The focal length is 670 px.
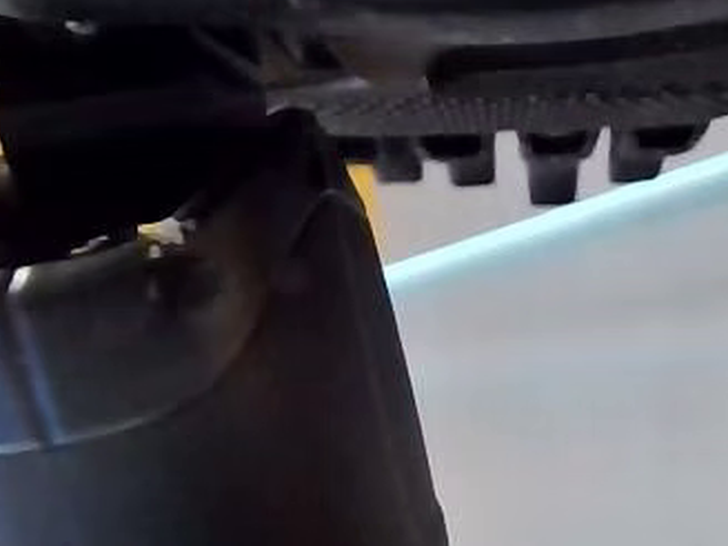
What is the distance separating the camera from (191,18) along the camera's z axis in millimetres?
63

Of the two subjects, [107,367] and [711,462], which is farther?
[711,462]

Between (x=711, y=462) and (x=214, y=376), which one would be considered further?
(x=711, y=462)

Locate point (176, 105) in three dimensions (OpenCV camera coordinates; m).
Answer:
(-0.018, -0.017, 0.068)

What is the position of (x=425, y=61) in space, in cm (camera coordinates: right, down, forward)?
(0.6, -2.1, 6.4)

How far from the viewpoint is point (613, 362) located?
0.203 m

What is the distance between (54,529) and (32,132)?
0.124 feet

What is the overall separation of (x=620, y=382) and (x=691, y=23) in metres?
0.164

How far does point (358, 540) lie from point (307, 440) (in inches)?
0.56

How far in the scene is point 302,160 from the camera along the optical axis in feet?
0.234

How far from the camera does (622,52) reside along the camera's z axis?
0.064 meters

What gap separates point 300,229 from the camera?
0.070 metres

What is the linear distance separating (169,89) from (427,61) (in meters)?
0.026

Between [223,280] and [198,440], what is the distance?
0.014m

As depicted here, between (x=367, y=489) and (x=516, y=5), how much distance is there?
5.3cm

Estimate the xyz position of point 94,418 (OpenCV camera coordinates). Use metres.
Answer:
(-0.023, 0.013, 0.063)

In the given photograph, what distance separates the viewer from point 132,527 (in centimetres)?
6.5

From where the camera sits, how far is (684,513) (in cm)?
19.1

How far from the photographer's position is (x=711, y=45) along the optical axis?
62 mm

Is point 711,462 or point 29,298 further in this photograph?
point 711,462

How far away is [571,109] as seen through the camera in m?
0.076
